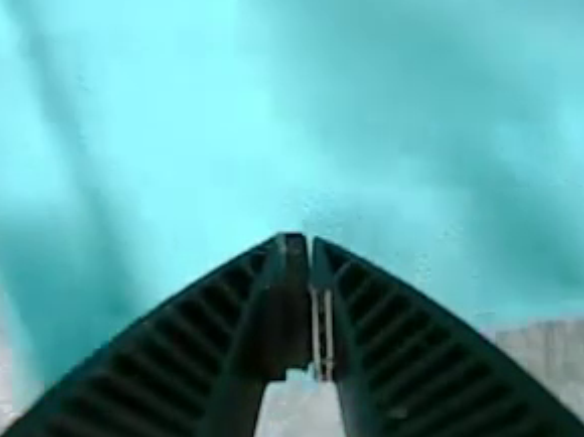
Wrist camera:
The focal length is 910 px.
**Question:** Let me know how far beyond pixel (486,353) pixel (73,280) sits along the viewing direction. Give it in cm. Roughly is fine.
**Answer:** 6 centimeters

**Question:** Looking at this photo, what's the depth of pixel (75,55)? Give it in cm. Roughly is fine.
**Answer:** 14 centimeters

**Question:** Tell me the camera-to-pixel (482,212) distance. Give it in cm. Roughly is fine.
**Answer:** 15 centimeters

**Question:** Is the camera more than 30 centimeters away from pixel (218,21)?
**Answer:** no

